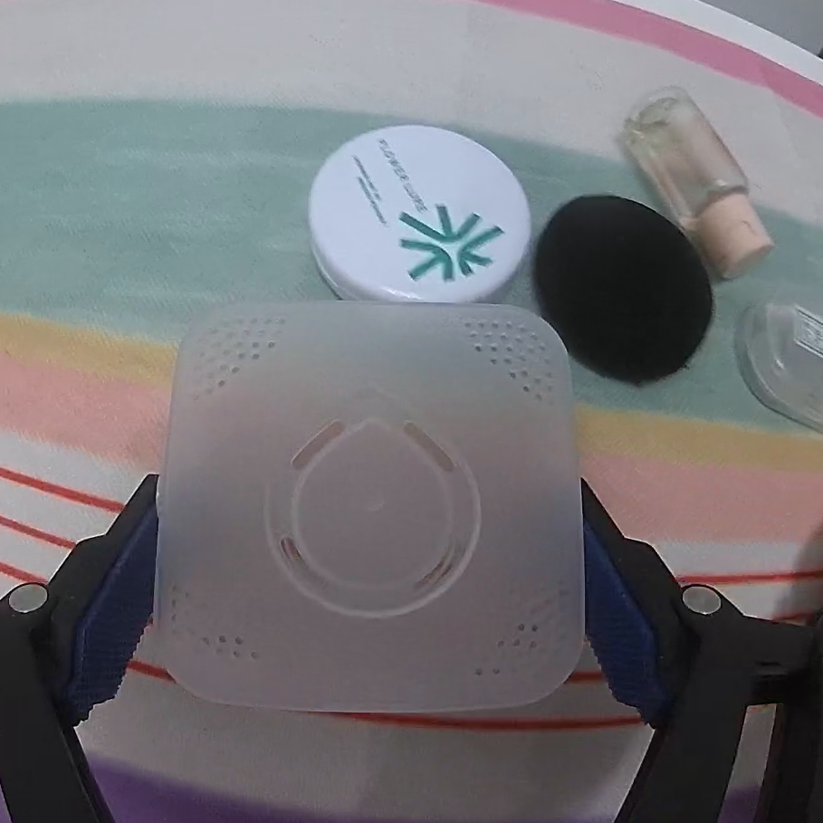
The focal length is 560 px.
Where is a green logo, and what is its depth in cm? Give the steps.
Position in the image: (452, 245)
Edges: (399, 243), (485, 243)
Size in pixels = 485 − 399 = 86 px
Real size ≈ 2.1 cm
Distance = focal length × real size / size in pixels = 560 × 2.1 / 86 = 13.7 cm
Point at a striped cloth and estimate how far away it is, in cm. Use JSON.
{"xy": [4, 308], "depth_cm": 13.6}
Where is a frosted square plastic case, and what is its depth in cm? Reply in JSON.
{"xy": [371, 507], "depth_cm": 9.4}
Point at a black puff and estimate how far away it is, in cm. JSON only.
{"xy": [625, 290], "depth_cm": 13.6}
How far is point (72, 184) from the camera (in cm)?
15.3
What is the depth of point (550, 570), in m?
0.091
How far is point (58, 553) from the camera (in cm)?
11.2
